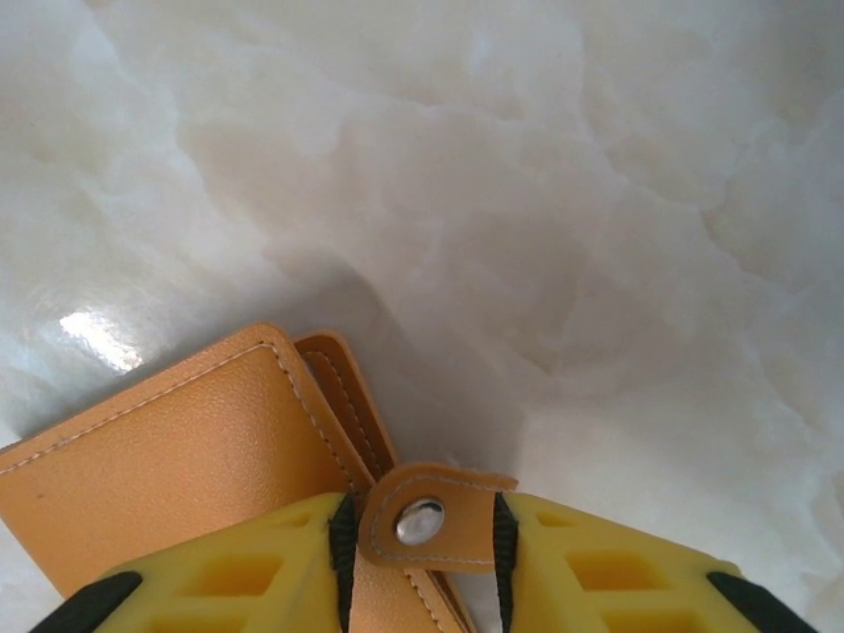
How far is the wallet from the tool's pointing line, up or down, in the wrist camera image?
Answer:
Up: 0.016 metres.
Give the along-axis distance from the fingertip plane to the wallet.
Answer:
Approximately 0.007 metres.
Sideways and up-down adjustment to point the claw at the silver snap?
Answer:
Left: 0.001 metres; down: 0.001 metres.
